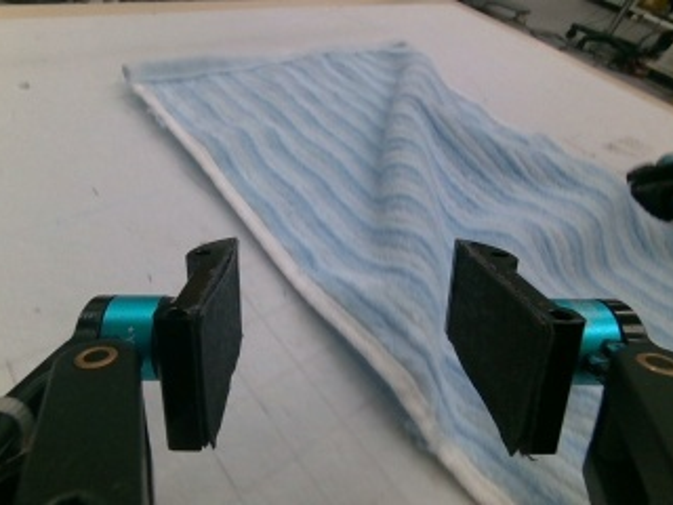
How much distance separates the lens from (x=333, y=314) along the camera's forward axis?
17.7 cm

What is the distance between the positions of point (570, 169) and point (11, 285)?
31.7 cm

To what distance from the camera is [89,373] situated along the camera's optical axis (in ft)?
0.20

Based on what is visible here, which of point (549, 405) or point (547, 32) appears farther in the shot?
point (547, 32)

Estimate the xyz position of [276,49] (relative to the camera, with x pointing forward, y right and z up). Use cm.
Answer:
(35.5, -4.8, 16.0)

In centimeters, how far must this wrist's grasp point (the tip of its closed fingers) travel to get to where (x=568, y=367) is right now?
5.4

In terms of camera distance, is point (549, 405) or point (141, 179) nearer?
point (549, 405)

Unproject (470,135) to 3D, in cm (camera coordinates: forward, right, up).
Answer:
(30.9, 8.8, 7.7)

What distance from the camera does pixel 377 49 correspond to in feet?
1.35

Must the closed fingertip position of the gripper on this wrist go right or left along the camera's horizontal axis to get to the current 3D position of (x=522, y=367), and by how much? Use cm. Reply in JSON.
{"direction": "right", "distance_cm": 2.9}

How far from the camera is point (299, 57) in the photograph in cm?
35.4

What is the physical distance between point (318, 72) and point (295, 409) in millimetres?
272

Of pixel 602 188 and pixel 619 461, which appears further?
pixel 602 188

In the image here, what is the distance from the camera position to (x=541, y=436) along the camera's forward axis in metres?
0.07

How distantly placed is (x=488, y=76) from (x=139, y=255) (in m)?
0.38

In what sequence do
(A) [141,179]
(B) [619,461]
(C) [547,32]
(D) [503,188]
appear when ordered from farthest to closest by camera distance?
(C) [547,32] > (D) [503,188] > (A) [141,179] > (B) [619,461]

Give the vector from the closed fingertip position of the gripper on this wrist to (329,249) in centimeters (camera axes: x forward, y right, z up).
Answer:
(9.0, -0.5, 0.8)

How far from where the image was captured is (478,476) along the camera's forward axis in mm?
146

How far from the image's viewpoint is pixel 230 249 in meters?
0.09

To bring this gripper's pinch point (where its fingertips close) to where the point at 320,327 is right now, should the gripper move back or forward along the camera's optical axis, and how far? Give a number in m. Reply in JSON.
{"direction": "forward", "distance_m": 0.059}

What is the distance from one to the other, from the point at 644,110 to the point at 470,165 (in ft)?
1.03

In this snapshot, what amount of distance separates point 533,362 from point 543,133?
339 millimetres

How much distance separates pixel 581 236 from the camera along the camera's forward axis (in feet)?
0.85

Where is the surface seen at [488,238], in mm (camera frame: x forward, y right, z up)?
(240, 77, 7)

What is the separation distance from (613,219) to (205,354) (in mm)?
279

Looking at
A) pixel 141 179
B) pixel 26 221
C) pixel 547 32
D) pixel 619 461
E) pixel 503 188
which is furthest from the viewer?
pixel 547 32

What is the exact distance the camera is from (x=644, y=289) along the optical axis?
0.25 m
